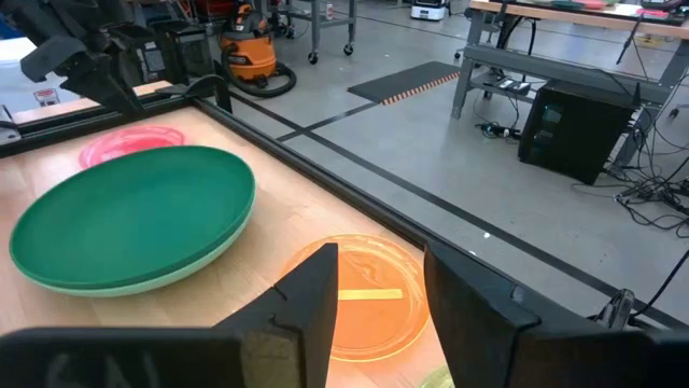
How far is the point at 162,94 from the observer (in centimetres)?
70.9

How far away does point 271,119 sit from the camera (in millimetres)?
2532

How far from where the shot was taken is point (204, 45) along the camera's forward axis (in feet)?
8.584

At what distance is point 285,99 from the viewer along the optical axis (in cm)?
282.8

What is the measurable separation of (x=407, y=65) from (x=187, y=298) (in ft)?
12.070

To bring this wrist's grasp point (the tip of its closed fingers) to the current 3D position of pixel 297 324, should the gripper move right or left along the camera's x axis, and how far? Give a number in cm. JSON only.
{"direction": "left", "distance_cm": 1.9}

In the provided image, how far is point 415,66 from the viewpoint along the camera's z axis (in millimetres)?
3609

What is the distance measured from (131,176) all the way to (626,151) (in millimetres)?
2574

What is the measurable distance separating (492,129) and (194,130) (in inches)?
93.80

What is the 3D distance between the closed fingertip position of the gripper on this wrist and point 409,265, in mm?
296

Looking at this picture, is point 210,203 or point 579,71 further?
point 579,71

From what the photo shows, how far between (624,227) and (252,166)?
2.043 m

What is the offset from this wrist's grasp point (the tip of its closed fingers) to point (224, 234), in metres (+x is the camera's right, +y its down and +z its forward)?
(-0.132, 0.020, 0.242)

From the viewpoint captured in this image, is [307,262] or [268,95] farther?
[268,95]

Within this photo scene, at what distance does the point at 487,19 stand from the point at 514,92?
61.8 centimetres

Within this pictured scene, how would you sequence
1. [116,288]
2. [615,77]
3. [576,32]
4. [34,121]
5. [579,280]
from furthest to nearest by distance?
[576,32] > [615,77] > [579,280] > [34,121] > [116,288]

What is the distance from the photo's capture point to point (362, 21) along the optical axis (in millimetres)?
5131

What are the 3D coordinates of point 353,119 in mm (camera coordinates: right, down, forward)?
(61, -569, 2595)

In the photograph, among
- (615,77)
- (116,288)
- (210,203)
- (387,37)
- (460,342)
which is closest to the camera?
(460,342)

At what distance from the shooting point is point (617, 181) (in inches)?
84.20

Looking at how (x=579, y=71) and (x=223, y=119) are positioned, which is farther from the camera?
(x=579, y=71)

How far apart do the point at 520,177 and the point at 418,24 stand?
384.7 cm

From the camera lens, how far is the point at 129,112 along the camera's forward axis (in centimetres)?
44.9

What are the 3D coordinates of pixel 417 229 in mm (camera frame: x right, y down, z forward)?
(88, 41, 428)

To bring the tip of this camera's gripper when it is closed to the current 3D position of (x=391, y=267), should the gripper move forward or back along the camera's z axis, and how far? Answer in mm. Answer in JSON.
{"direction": "forward", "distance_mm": 282}

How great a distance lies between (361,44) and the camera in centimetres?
416.3

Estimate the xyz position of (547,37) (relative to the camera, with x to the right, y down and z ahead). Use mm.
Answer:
(1750, -1374, 2999)
